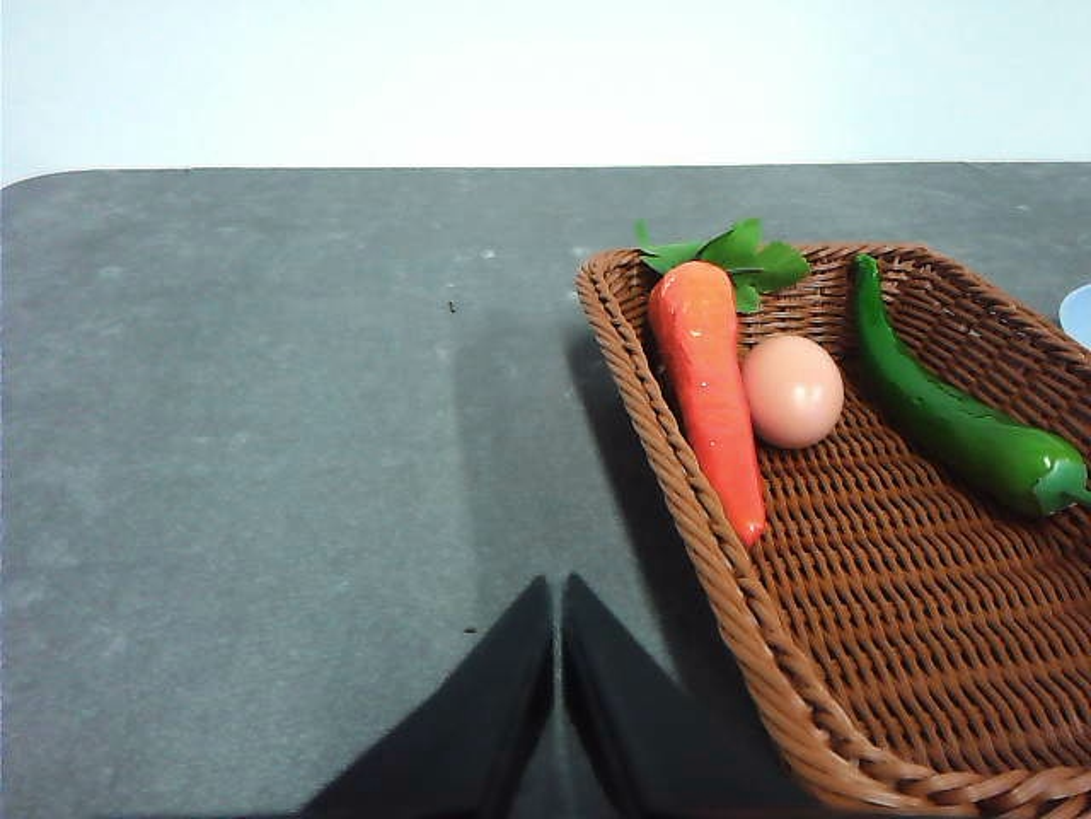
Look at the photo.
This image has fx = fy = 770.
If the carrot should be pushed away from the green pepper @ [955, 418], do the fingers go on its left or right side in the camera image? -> Right
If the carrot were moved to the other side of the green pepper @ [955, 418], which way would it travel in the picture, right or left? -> Right
